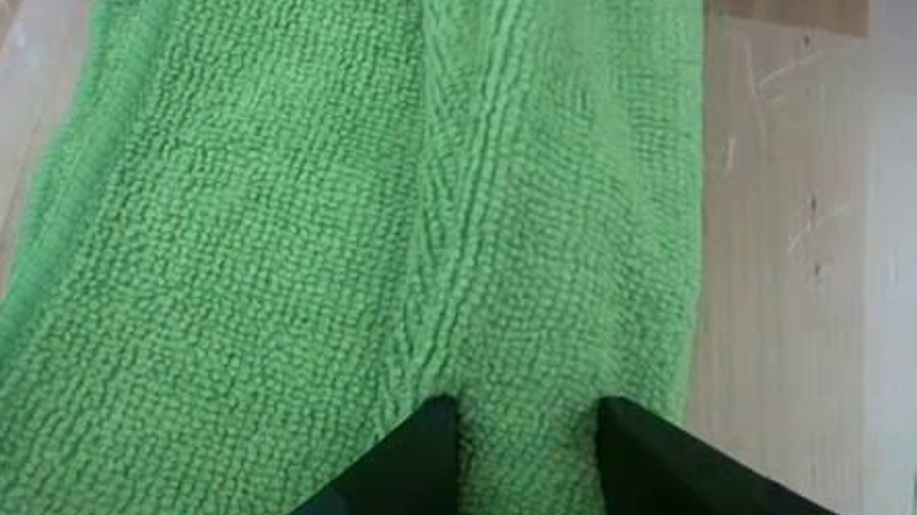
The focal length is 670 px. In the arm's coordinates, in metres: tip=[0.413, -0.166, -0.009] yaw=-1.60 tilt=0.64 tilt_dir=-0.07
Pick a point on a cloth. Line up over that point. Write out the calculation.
Cloth: at (514, 394)
Going straight down, the gripper lands at: (522, 429)
Offset right in the picture ≈ -0.002 m
Offset up in the picture ≈ 0.006 m
Picture right, in the arm's axes = (cos(yaw), sin(yaw)) = (cos(-1.60), sin(-1.60)) = (-0.029, -1.000)
Picture up, in the arm's axes = (-sin(yaw), cos(yaw)) = (1.000, -0.029)
Move = offset right · picture right + offset up · picture up = -0.002 · (-0.029, -1.000) + 0.006 · (1.000, -0.029) = (0.006, 0.002) m
Target = tip + move = (0.413, -0.166) + (0.006, 0.002) = (0.419, -0.164) m
Distance to move = √(0.006² + 0.002²) = 0.006 m
Already lined up (within 0.02 m)? 0.006 < 0.02, so yes
